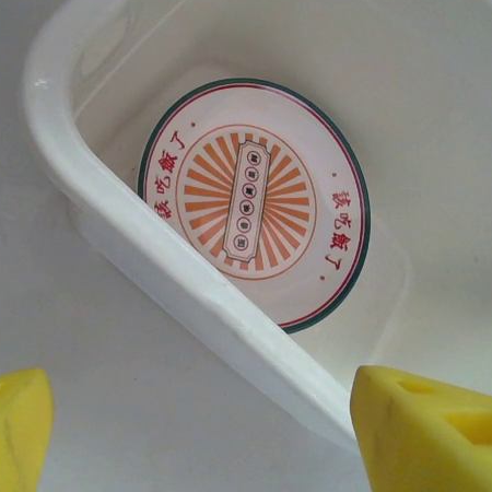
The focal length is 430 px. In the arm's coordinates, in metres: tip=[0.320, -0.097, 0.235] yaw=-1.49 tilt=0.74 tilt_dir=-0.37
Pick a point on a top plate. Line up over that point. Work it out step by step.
Top plate: at (250, 172)
Where the gripper would land: (81, 342)
Error right in the image ≈ 0.107 m
Error up in the image ≈ 0.117 m
Image right, in the arm's axes = (cos(yaw), sin(yaw)) = (cos(-1.49), sin(-1.49)) = (0.081, -0.997)
Image up, in the arm's axes = (-sin(yaw), cos(yaw)) = (0.997, 0.081)
Move = error right · image right + error up · image up = 0.107 · (0.081, -0.997) + 0.117 · (0.997, 0.081) = (0.125, -0.097) m
New position = tip + move = (0.320, -0.097) + (0.125, -0.097) = (0.445, -0.194) m
Distance to move = √(0.125² + (-0.097)²) = 0.158 m
Lined up to begin with (within 0.02 m)? 0.158 ≥ 0.02, so no
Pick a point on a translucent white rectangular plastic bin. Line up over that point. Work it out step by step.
Translucent white rectangular plastic bin: at (423, 65)
Where the gripper would land: (81, 342)
Error right in the image ≈ 0.182 m
Error up in the image ≈ 0.167 m
Image right, in the arm's axes = (cos(yaw), sin(yaw)) = (cos(-1.49), sin(-1.49)) = (0.081, -0.997)
Image up, in the arm's axes = (-sin(yaw), cos(yaw)) = (0.997, 0.081)
Move = error right · image right + error up · image up = 0.182 · (0.081, -0.997) + 0.167 · (0.997, 0.081) = (0.181, -0.168) m
New position = tip + move = (0.320, -0.097) + (0.181, -0.168) = (0.501, -0.265) m
Distance to move = √(0.181² + (-0.168)²) = 0.247 m
Lined up to begin with (within 0.02 m)? 0.247 ≥ 0.02, so no
